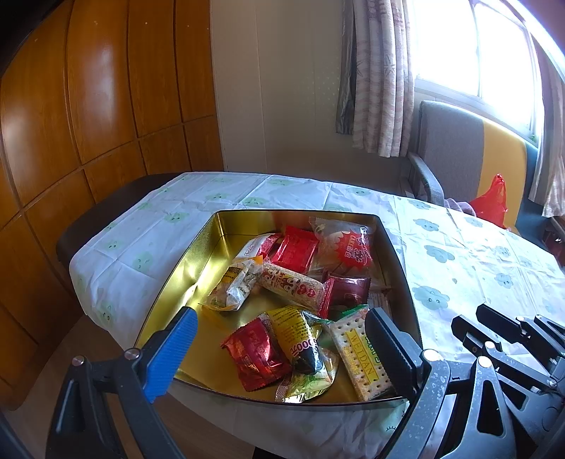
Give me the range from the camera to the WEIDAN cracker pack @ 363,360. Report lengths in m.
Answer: 0.171m.
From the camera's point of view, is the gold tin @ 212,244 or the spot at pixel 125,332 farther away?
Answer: The gold tin @ 212,244.
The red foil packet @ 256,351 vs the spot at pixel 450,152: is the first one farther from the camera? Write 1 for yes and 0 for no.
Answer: 0
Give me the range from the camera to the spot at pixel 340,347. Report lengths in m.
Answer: 0.184m.
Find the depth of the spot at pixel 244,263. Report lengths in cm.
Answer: 25.5cm.
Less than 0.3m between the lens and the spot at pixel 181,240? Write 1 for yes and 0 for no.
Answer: 0
